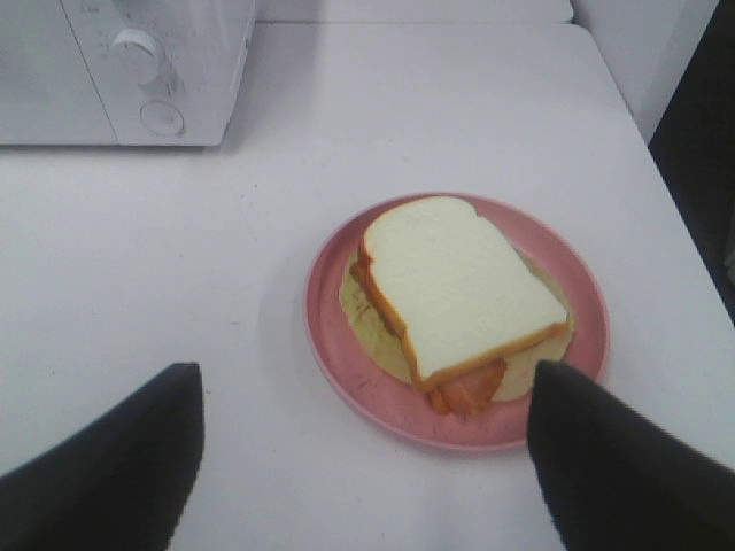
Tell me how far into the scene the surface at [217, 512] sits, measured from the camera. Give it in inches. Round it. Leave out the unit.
13

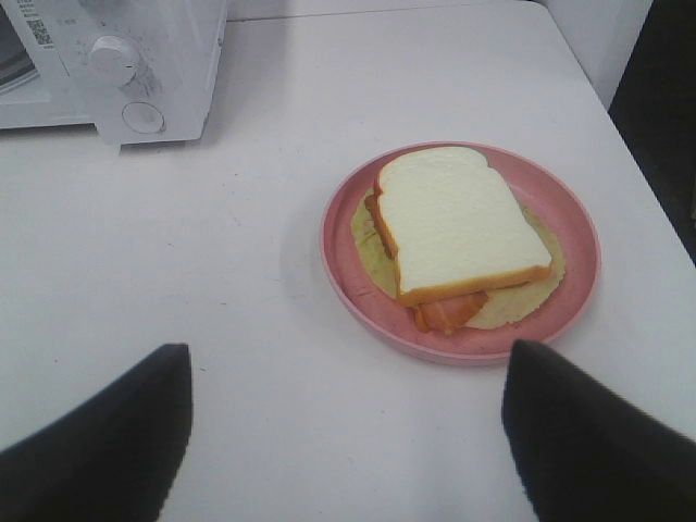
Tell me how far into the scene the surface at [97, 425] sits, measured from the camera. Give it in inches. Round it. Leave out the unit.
3

